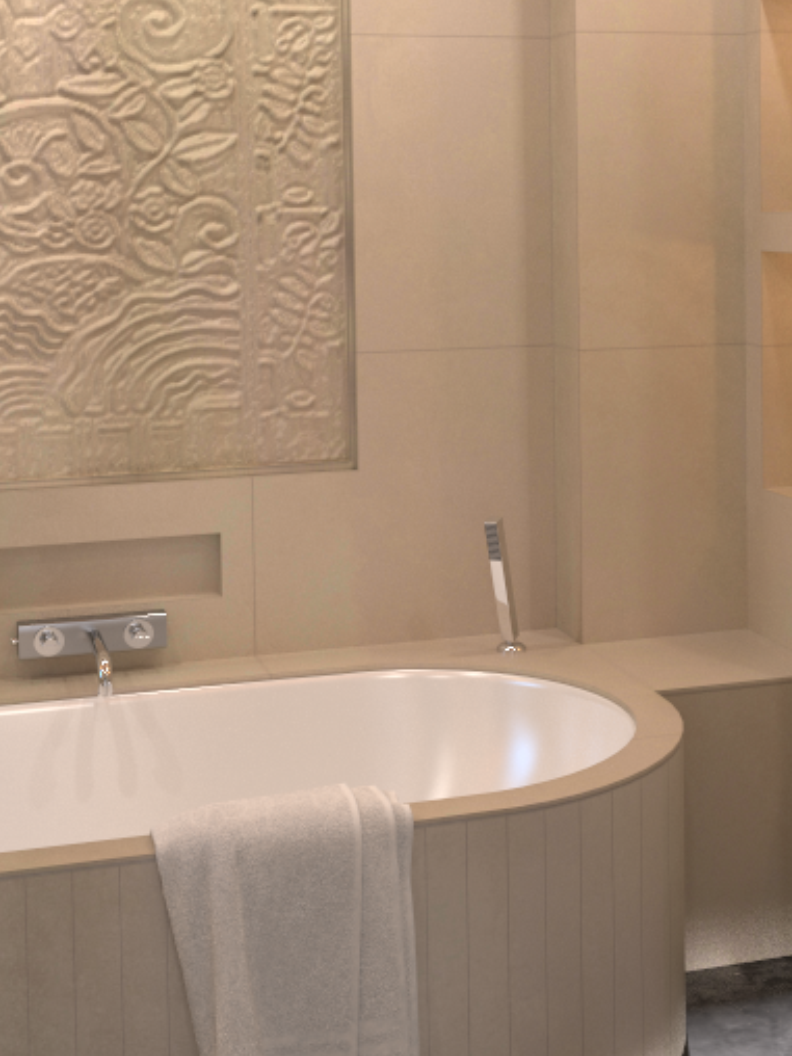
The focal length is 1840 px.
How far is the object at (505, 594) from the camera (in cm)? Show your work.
Endpoints: (494, 520), (511, 652)
Actual size ~ 26.6 cm
Apparent size = sqrt((511 - 494)**2 + (652 - 520)**2) = 133 px
Distance = focal length * actual size / apparent size = 1840 * 26.6 / 133 = 368.0 cm
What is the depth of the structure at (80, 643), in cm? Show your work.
Endpoints: (18, 656), (167, 642)
Actual size ~ 28.0 cm
Apparent size = sqrt((167 - 18)**2 + (656 - 642)**2) = 150 px
Distance = focal length * actual size / apparent size = 1840 * 28.0 / 150 = 343.5 cm
